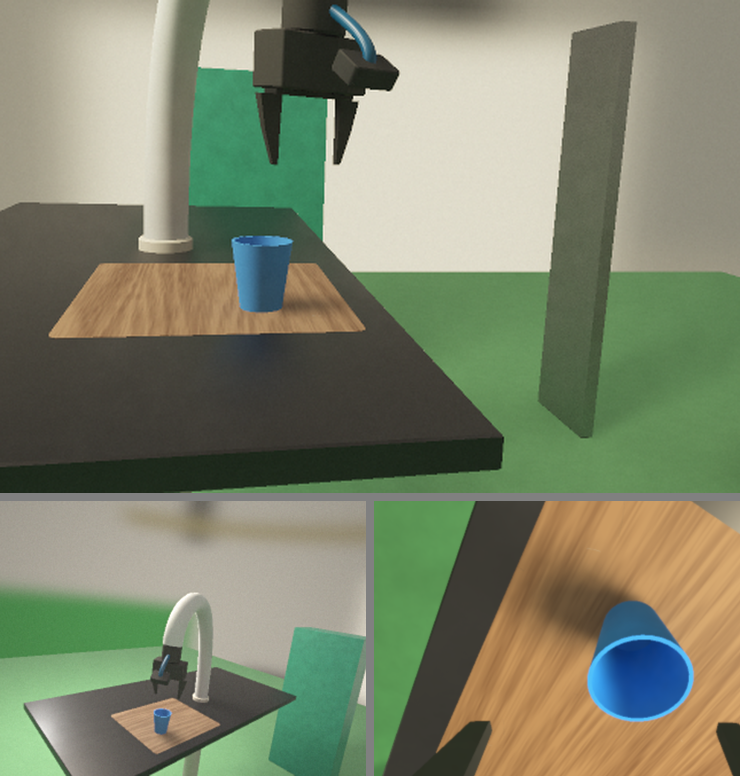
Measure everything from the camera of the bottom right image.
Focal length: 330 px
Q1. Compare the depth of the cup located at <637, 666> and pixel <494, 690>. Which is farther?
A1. pixel <494, 690>

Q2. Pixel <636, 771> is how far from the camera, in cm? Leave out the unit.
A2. 38.4

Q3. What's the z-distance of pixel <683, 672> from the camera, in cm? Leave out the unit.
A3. 22.8

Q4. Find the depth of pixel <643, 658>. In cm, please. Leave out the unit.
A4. 28.9

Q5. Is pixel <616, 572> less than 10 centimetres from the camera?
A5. No

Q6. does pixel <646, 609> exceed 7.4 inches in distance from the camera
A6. Yes

